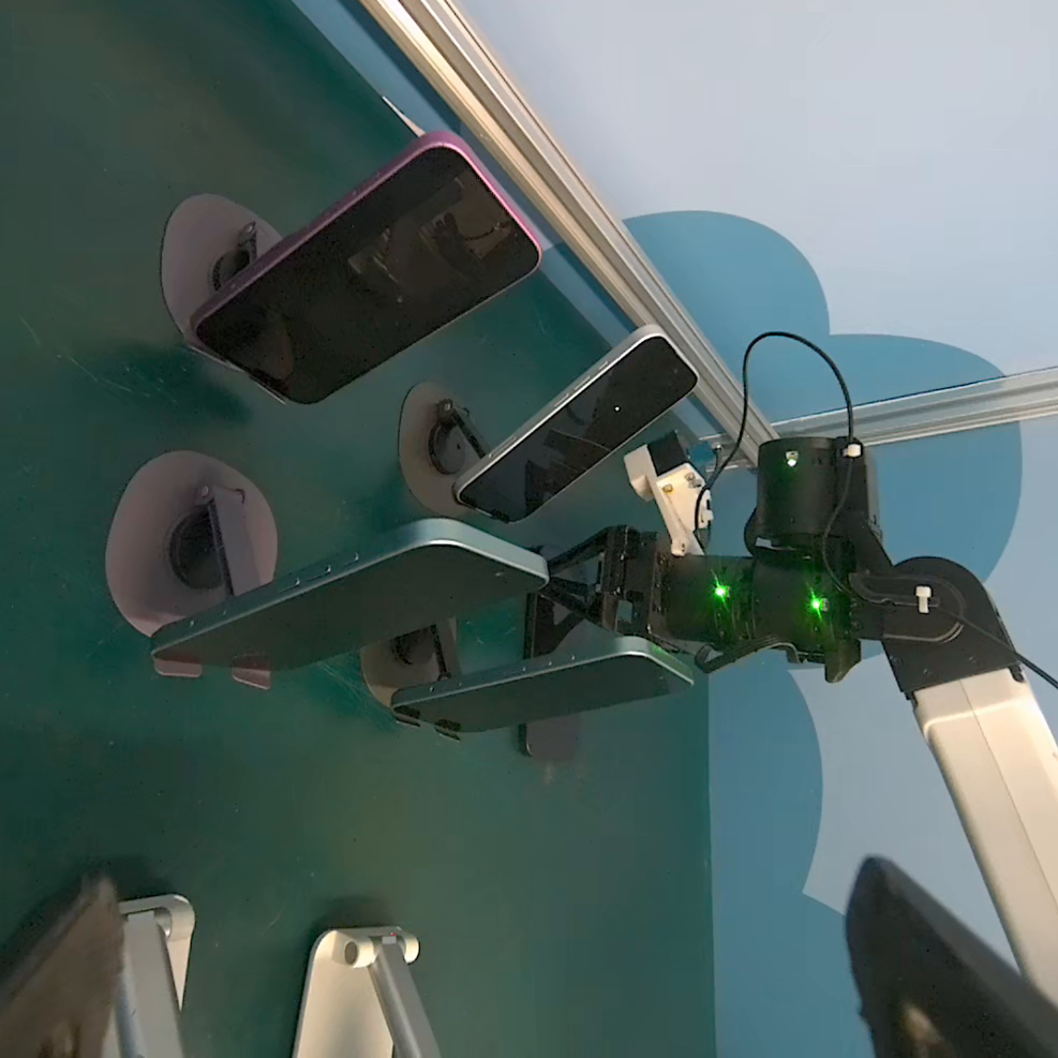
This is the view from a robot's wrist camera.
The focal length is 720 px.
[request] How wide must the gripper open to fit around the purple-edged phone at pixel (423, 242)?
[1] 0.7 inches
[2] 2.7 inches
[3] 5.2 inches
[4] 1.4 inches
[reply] 2
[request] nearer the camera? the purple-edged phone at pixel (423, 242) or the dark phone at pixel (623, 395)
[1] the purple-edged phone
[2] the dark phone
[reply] 1
